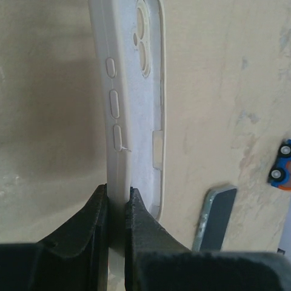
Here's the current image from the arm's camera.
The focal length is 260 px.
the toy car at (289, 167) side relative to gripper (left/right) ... right
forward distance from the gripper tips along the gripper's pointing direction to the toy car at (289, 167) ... 21.2 cm
